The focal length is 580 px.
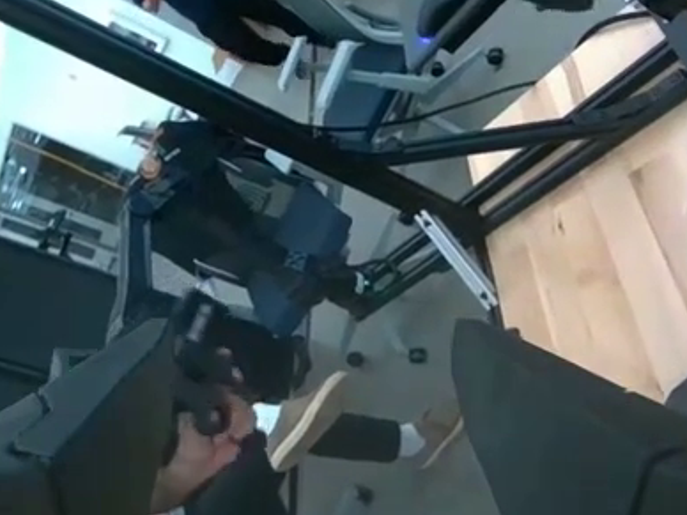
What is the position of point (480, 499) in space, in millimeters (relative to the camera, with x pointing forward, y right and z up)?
(1731, 388, -701)

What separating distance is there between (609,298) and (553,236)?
118 mm

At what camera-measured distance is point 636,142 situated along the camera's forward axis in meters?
0.683

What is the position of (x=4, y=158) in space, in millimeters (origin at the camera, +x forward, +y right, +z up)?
(4135, -2645, 775)

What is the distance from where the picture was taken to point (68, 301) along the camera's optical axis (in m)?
2.306

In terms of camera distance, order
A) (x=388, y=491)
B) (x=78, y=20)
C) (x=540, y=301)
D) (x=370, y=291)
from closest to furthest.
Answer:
(x=78, y=20), (x=540, y=301), (x=370, y=291), (x=388, y=491)

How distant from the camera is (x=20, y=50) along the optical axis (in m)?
4.099

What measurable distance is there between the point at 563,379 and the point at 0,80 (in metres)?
5.003

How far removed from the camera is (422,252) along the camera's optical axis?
91.5 centimetres

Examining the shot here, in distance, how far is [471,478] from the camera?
5.858 feet

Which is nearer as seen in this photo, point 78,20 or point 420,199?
point 78,20

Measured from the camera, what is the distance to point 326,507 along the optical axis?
2300 millimetres

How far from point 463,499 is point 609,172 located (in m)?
1.364

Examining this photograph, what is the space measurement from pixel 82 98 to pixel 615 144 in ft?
14.831

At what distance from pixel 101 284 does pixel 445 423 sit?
1529 mm

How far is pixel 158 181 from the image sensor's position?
6.817ft

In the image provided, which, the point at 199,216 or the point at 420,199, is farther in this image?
the point at 199,216

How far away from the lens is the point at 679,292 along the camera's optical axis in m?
0.585

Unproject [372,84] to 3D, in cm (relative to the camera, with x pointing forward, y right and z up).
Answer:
(215.9, 10.2, 64.7)

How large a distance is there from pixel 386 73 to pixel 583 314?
1.680 metres

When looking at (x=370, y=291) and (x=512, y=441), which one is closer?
(x=512, y=441)

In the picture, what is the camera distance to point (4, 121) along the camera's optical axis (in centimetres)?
412.2

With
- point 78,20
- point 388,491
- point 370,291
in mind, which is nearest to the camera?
point 78,20
